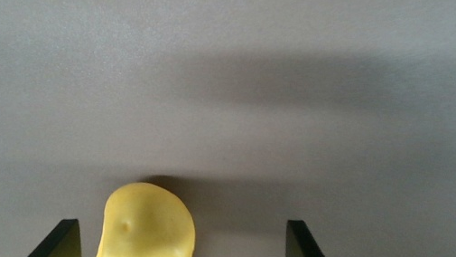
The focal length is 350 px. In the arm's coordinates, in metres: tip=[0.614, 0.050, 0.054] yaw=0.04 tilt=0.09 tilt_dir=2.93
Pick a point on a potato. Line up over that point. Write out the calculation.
Potato: at (140, 255)
Where the gripper would land: (190, 225)
Error right in the picture: about -0.022 m
Error up in the picture: about -0.008 m
Picture right, in the arm's axes = (cos(yaw), sin(yaw)) = (cos(0.04), sin(0.04)) = (0.999, 0.040)
Picture up, in the arm's axes = (-sin(yaw), cos(yaw)) = (-0.040, 0.999)
Move = error right * picture right + error up * picture up = -0.022 * (0.999, 0.040) + (-0.008) * (-0.040, 0.999) = (-0.022, -0.009) m
Goal = tip + move = (0.614, 0.050) + (-0.022, -0.009) = (0.592, 0.041) m
Distance to move = sqrt((-0.022)^2 + (-0.009)^2) = 0.024 m
Lined up before the move (within 0.02 m)? 0.024 >= 0.02, so no
